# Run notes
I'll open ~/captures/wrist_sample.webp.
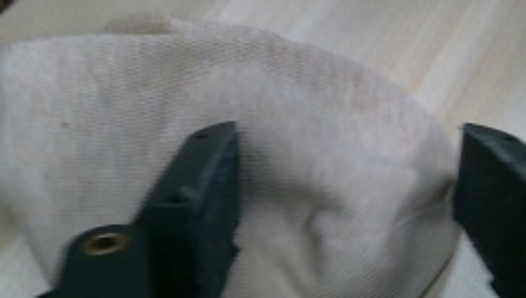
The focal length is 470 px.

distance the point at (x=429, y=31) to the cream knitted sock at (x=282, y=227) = 0.078 metres.
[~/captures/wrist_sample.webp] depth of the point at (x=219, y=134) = 0.091 metres.
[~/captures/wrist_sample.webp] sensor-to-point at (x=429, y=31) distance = 0.133 metres.
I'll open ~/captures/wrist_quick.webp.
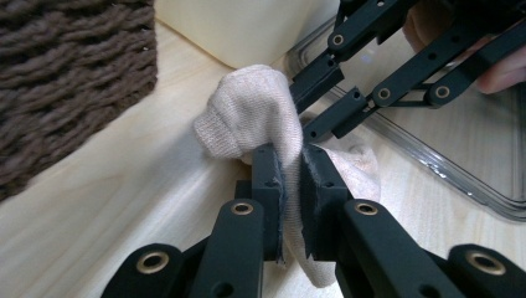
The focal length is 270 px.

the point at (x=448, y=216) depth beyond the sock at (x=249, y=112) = 0.073 metres.
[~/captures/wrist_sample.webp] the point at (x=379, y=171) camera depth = 0.096 metres.
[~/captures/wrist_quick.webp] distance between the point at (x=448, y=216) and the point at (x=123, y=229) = 0.178 metres.
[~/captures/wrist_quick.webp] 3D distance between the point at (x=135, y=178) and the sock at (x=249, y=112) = 0.071 metres.
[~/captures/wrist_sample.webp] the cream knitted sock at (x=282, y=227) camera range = 0.095 metres.
